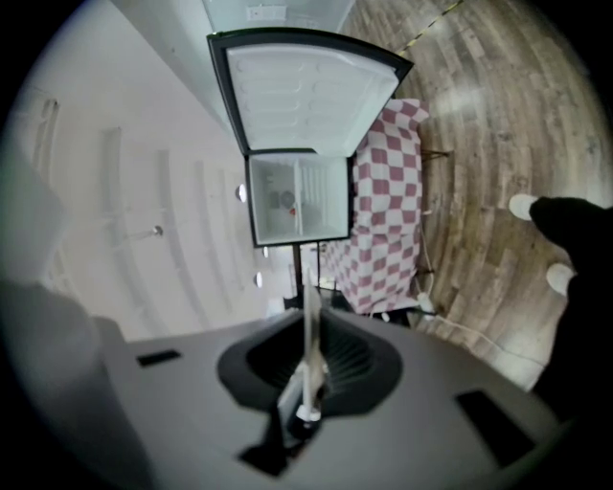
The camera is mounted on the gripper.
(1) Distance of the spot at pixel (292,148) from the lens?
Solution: Roughly 493 millimeters
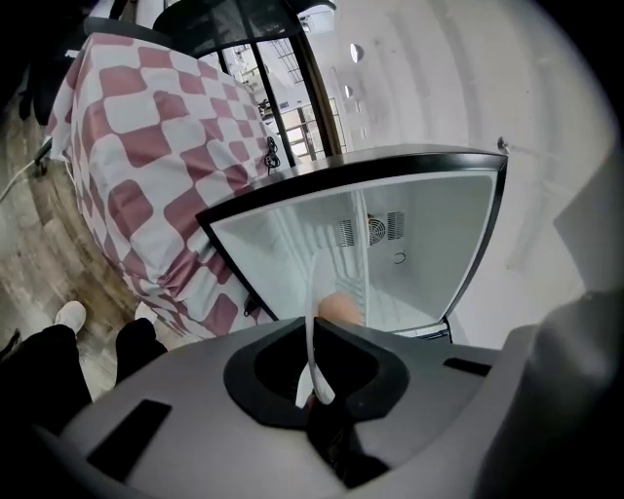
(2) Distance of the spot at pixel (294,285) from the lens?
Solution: Roughly 448 millimeters
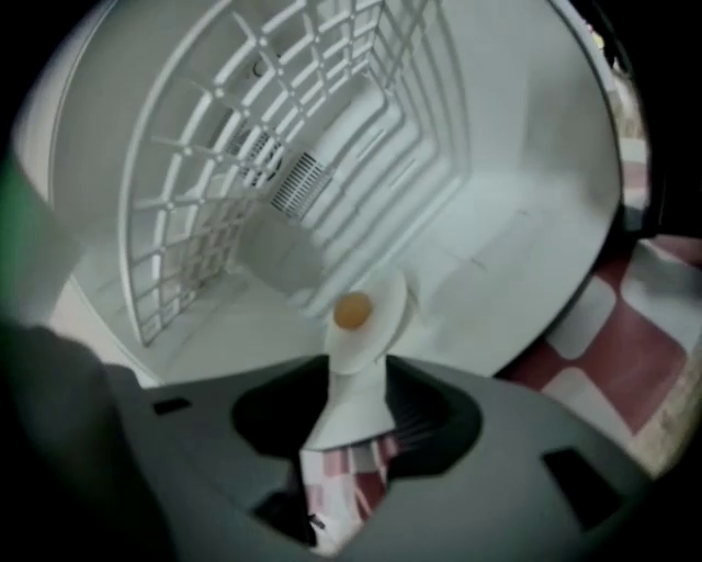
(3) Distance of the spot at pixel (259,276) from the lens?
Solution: Roughly 259 millimeters
